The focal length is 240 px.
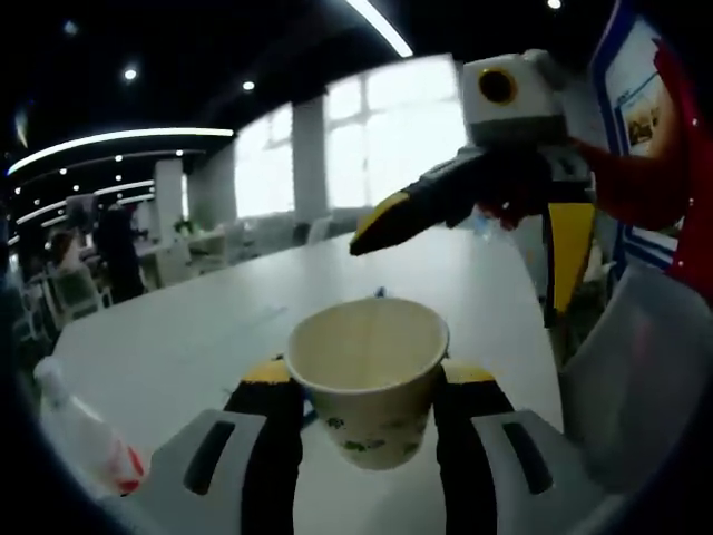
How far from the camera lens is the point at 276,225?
2580 mm

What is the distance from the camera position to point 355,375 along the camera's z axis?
111mm

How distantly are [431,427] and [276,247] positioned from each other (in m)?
2.672

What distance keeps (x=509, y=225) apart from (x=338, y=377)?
17.6cm

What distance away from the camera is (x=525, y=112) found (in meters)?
0.101

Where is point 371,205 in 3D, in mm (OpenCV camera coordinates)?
(63, -654, 2706)

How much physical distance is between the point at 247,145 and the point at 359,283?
4.196 m

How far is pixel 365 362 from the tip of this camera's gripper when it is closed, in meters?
0.010

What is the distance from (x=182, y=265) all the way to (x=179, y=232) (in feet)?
1.644

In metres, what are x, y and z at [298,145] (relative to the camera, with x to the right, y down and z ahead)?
(-0.976, -1.667, 3.004)

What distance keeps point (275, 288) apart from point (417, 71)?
270.4 cm

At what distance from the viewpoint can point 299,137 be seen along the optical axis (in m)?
2.969

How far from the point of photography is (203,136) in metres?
3.596

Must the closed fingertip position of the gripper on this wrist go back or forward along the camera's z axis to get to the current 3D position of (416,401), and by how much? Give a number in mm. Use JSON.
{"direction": "back", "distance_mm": 48}

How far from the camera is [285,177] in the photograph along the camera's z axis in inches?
128.99

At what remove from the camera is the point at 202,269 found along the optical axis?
2400mm

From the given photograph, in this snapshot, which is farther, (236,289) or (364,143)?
(364,143)

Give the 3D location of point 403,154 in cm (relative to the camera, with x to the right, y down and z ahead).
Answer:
(40.9, -116.3, 235.8)

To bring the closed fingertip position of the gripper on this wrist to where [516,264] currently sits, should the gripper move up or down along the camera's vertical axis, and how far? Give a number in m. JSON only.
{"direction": "up", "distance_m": 0.039}

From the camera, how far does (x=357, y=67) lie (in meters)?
2.285

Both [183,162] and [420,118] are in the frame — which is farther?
[183,162]

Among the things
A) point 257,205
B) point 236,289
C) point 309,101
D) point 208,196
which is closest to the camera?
point 236,289

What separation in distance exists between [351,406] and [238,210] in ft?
15.682

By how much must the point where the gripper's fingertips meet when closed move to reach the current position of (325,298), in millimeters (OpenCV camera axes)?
(-101, 43, 474)

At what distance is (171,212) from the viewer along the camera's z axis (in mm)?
3824

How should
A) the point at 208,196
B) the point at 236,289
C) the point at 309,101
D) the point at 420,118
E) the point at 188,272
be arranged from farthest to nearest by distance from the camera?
the point at 208,196 → the point at 309,101 → the point at 188,272 → the point at 420,118 → the point at 236,289

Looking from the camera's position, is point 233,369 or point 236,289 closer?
point 233,369
